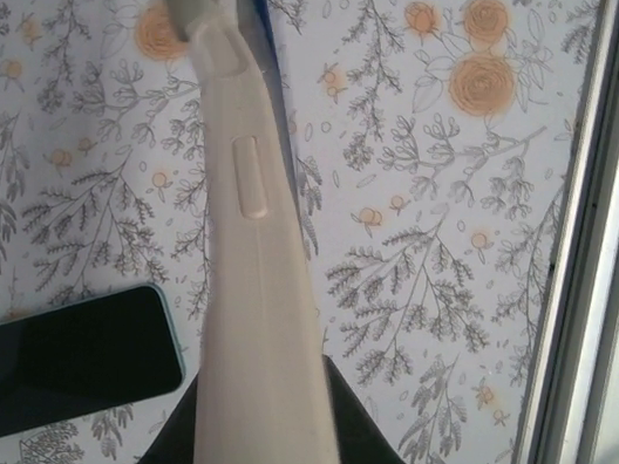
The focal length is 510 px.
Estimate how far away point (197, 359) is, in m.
0.323
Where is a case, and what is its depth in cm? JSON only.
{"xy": [259, 271], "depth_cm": 6.2}
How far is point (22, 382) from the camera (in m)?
0.323
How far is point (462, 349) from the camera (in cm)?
31.1
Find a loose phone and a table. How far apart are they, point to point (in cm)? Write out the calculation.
Loose phone: at (66, 360), depth ≈ 32.1 cm
Table: at (466, 271), depth ≈ 31.2 cm
Gap across the image ≈ 25.7 cm
Depth gap = 32.1 − 31.2 = 0.9 cm
Straight-line distance = √(gap across the image² + depth gap²) = √(25.7² + 0.9²) = 25.7 cm
